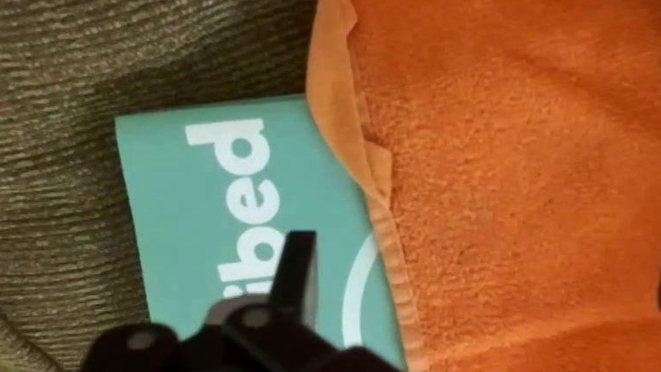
1. I'd like the distance from the camera to the spot at pixel (53, 13). Use cm. Round it. Format: JSON
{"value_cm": 19}
2. Find the distance between the towel at (542, 126) and the camera. Use cm. Round it. Format: JSON
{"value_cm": 21}
3. Distance between the spot at pixel (499, 286) and the towel at (542, 126) please
Use cm. Round it. Format: JSON
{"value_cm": 6}
4. Is distance camera to the book at (175, 213) smaller than 9.1 cm? Format: JSON
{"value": false}
5. How far back from the lens is the spot at pixel (3, 186) (cm)? Round it. Format: JSON
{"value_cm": 22}
6. Please report the distance between the lens and the spot at pixel (581, 293). Use cm. Round it. Format: JSON
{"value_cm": 22}
7. distance from the book at (175, 213) to the spot at pixel (3, 186) (cm)? Round it. Format: JSON
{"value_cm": 6}
